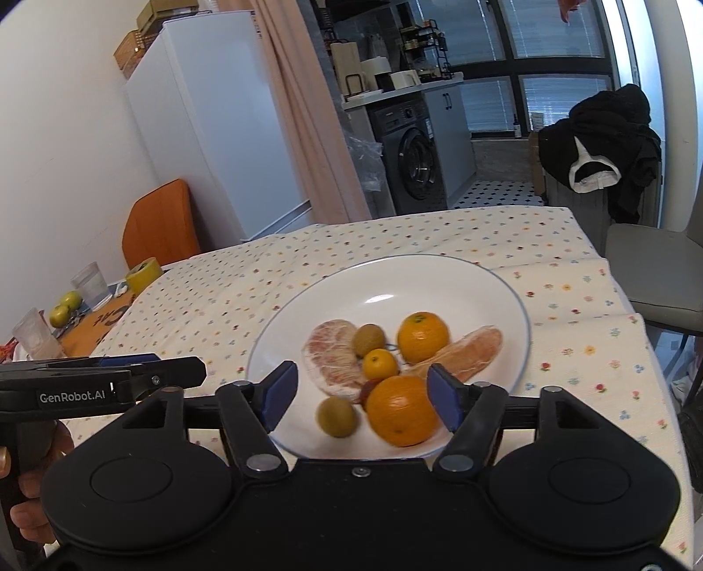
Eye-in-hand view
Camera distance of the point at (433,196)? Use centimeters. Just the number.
198.4
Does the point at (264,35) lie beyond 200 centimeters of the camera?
No
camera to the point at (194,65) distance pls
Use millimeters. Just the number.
774
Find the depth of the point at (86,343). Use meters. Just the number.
0.470
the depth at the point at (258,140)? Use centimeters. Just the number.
103.5
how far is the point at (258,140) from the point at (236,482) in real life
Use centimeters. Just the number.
118.6
